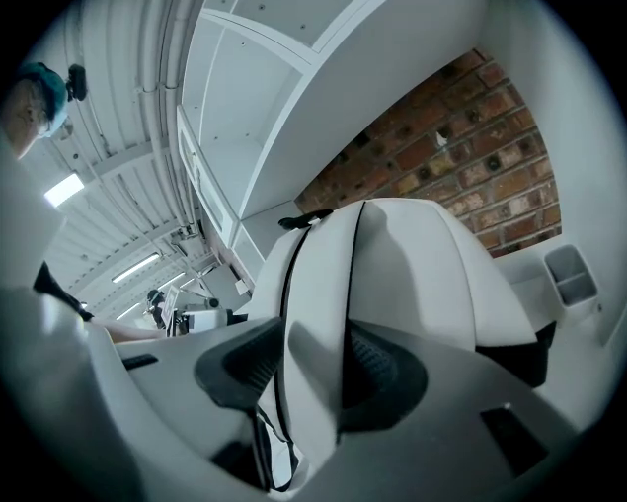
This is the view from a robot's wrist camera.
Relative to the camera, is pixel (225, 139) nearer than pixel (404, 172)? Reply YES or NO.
NO
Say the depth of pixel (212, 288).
approx. 221.4 centimetres
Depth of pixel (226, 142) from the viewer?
approx. 43.0 centimetres
